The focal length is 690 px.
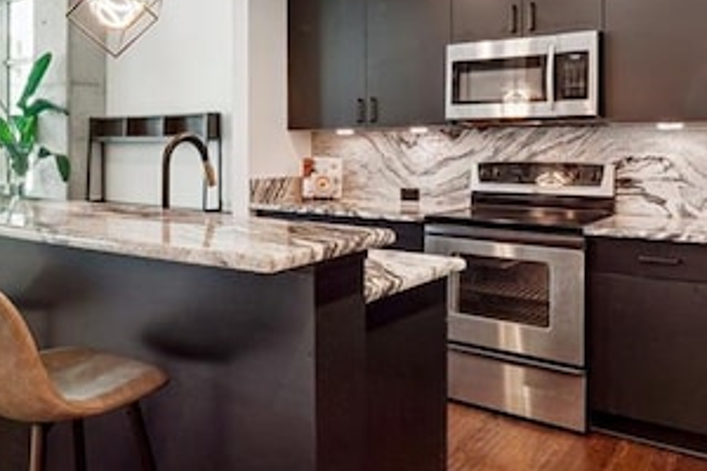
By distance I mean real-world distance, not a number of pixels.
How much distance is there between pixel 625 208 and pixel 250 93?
7.30ft

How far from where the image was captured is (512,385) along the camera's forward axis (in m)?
3.44

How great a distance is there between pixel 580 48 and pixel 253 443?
259cm

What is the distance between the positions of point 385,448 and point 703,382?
173 cm

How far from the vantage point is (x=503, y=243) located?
3.38 meters

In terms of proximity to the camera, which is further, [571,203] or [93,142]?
[93,142]

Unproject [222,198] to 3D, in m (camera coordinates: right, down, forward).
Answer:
(-0.91, -0.26, 4.64)

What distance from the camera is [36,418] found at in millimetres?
1425

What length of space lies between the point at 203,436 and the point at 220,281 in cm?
41

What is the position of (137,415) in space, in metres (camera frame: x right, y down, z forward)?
(-0.52, 0.42, 1.65)

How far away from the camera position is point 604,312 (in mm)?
3211

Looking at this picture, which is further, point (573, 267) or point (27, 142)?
point (27, 142)

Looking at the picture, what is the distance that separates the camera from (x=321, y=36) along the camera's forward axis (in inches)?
168

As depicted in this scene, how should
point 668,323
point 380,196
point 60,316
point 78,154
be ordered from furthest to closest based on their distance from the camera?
point 78,154, point 380,196, point 668,323, point 60,316

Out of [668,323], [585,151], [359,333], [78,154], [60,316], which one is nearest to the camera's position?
[359,333]

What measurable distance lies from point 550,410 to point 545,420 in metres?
0.06

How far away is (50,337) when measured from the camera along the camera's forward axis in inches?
84.1

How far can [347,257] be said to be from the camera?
1.61 m

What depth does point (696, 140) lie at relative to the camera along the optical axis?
11.6ft

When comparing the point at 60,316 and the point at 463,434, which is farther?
the point at 463,434

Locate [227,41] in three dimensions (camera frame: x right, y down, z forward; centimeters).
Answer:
(-89, -137, 464)

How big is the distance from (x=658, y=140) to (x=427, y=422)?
7.42 feet

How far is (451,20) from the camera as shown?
12.4 ft
